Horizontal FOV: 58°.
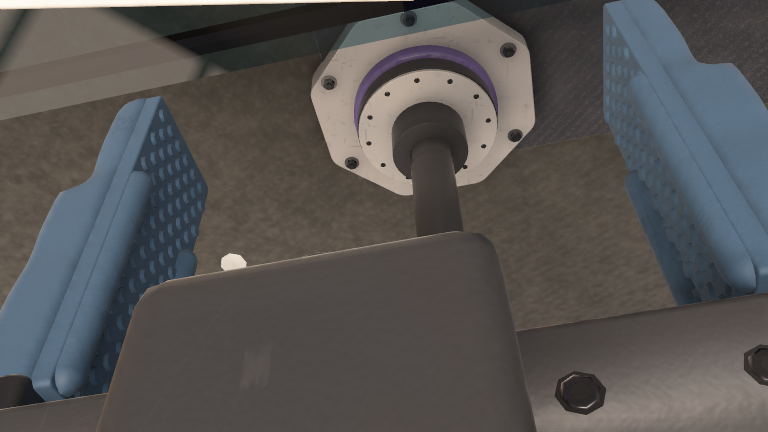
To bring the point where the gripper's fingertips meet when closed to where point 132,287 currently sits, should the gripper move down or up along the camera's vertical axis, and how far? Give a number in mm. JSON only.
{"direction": "down", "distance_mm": 38}

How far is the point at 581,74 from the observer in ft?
3.79

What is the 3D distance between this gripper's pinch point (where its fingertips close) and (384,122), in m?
0.94

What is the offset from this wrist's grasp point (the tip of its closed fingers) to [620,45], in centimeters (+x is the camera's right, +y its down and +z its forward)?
(4.5, -0.8, -2.3)

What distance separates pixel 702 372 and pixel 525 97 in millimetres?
1111

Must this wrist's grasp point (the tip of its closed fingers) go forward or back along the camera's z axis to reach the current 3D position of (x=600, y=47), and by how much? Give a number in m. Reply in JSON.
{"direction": "forward", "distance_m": 0.967}

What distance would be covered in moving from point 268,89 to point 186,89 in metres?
0.14

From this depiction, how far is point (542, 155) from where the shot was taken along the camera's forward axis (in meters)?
1.28

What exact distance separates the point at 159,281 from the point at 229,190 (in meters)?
1.21

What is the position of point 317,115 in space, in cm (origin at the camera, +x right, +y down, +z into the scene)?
(-11.0, -16.7, 115.4)

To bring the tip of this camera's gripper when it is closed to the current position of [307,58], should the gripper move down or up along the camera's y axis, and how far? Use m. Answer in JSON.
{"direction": "up", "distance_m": 0.232}

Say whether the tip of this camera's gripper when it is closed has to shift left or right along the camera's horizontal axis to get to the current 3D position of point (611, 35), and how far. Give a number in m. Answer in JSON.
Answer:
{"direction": "right", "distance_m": 0.044}

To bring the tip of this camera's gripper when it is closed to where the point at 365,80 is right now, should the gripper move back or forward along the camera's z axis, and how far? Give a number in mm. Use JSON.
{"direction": "forward", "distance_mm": 937}

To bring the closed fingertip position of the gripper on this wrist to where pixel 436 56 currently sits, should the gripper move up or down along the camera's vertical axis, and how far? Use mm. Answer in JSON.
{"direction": "up", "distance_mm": 218}

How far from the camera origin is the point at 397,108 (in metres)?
1.07

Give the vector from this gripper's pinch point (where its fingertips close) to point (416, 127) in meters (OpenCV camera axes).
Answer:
(0.047, -0.106, 0.870)

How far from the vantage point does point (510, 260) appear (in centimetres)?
146.1

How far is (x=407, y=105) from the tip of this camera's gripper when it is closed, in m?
0.93

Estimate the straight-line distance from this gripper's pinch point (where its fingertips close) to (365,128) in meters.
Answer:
0.95

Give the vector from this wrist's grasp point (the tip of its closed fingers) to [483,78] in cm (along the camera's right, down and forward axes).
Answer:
(15.5, -19.0, 93.0)
